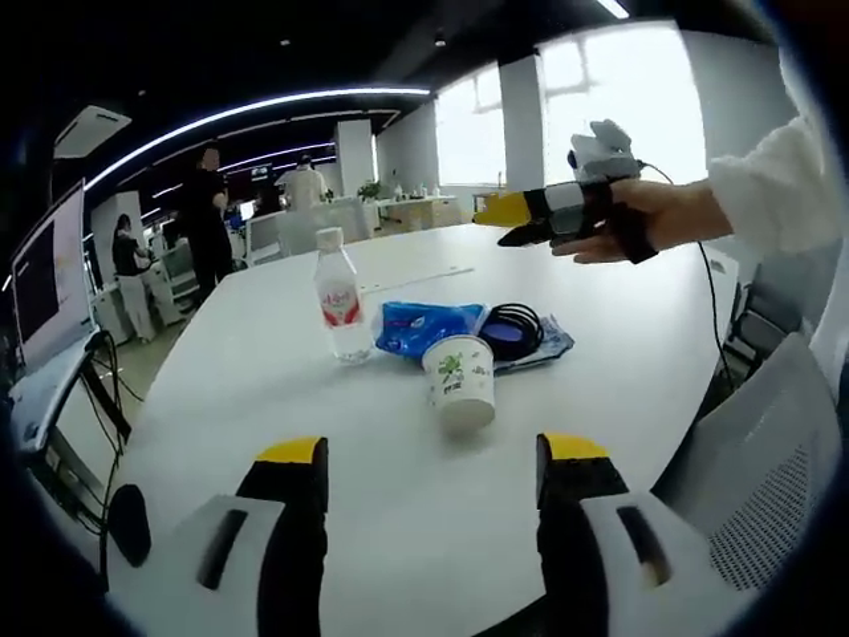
(1) Is the paper cup small enough across to fit a 14 centimetres opening? Yes or no?
Solution: yes
(2) As seen in the photo, which lies farther from the camera: the paper cup or the white worktop?
Solution: the white worktop
(3) For this image, determine the depth of the blue packet. Round it.
Solution: 35 centimetres
